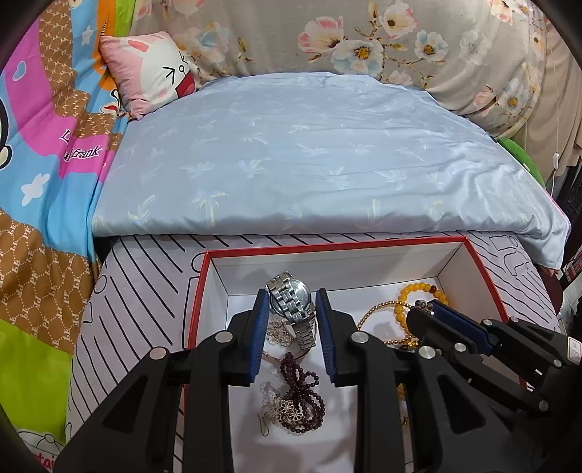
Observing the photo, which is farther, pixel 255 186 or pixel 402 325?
pixel 255 186

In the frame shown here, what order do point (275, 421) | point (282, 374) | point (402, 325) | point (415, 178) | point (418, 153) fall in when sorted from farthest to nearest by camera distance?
1. point (418, 153)
2. point (415, 178)
3. point (402, 325)
4. point (282, 374)
5. point (275, 421)

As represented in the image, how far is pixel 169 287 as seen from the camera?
19.7cm

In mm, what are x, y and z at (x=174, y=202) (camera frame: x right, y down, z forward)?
(-133, -39, 230)

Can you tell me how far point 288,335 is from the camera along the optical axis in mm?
171

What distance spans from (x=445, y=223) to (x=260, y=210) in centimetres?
22.6

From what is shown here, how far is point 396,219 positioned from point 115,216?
1.099ft

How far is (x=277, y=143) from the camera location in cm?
32.3

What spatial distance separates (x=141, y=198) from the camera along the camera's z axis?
235 millimetres

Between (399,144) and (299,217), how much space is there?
27.9cm

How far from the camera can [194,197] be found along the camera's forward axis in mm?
234

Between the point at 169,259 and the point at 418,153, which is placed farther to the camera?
the point at 418,153

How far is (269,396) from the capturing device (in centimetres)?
13.7

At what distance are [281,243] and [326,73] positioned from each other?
2.740 feet

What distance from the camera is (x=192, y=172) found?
0.27 meters

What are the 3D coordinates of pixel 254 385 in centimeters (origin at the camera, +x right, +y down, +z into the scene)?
(-2.8, 11.4, 14.3)

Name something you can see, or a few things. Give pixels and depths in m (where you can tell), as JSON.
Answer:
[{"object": "striped sheet", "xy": [146, 287], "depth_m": 0.194}, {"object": "pink rabbit pillow", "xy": [153, 69], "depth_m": 0.450}, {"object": "filigree pendant", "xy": [286, 409], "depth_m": 0.122}, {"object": "colourful cartoon blanket", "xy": [47, 164]}, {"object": "folded light blue quilt", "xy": [309, 156], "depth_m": 0.298}, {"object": "dark purple bead string", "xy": [304, 393]}]

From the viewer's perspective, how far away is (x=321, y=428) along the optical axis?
119 millimetres
